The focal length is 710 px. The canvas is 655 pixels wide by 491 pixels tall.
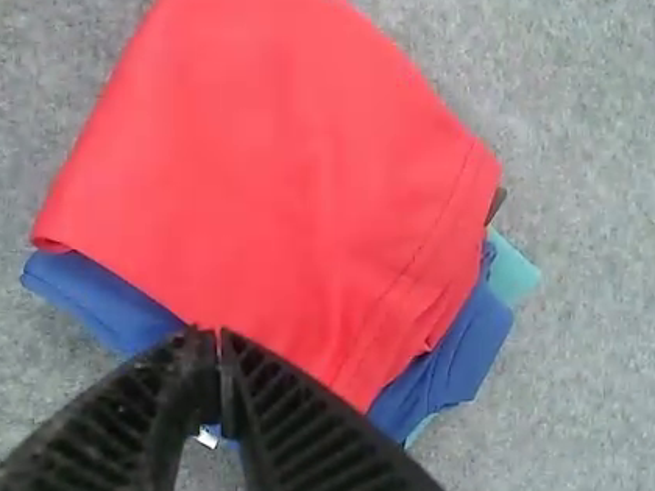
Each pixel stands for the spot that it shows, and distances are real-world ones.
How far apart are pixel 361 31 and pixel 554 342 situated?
0.731 ft

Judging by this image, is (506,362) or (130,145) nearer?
(130,145)

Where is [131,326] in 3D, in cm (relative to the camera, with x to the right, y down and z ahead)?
(-6.7, 2.8, 23.9)

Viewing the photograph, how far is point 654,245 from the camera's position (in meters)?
0.46

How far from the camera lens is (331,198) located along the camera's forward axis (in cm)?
28.5

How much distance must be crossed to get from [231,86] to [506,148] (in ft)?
0.59

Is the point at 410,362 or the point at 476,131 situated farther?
the point at 476,131

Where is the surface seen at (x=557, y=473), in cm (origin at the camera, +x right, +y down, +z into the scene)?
(13.3, 13.3, 42.8)

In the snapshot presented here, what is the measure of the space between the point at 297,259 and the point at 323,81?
7.3cm

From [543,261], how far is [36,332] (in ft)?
0.90

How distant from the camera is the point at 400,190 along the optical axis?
0.965 ft

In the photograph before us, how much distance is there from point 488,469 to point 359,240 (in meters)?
0.19

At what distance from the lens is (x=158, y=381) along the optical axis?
0.12 metres

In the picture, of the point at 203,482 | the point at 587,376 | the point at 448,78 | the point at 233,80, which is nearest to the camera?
the point at 233,80

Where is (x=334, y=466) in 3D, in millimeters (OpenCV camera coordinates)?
(1, 30, 97)

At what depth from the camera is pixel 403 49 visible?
0.36 m

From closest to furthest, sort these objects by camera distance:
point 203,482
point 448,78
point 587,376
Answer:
point 203,482, point 448,78, point 587,376

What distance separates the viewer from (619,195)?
0.44 metres

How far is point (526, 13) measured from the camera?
39.6 centimetres

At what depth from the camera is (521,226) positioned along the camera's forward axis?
1.323 ft

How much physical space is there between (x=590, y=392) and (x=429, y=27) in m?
0.23

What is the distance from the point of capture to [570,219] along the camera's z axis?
0.42 metres

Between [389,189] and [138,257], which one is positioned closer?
[138,257]
